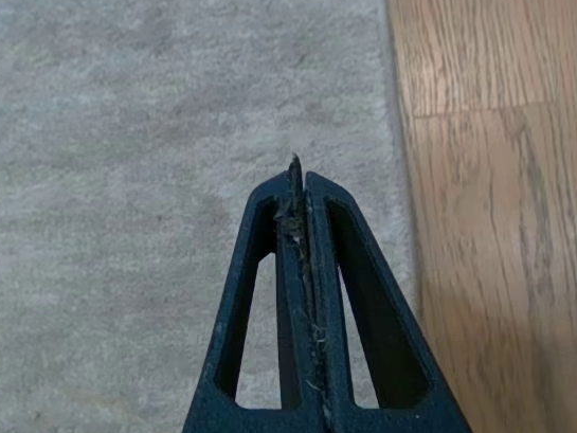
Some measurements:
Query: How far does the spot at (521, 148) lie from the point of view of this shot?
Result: The depth is 63.2 centimeters.
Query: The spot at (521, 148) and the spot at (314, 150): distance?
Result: 18.7 centimeters
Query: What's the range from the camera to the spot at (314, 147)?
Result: Its depth is about 61.4 centimeters.
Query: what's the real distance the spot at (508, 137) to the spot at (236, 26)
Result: ~26.6 centimeters
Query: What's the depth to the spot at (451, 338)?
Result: I'd estimate 61.8 centimeters.
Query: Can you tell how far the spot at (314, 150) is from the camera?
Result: It's 61.2 centimeters away.
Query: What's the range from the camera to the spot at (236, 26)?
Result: I'd estimate 62.9 centimeters.
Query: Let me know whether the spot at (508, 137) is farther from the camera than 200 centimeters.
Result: no
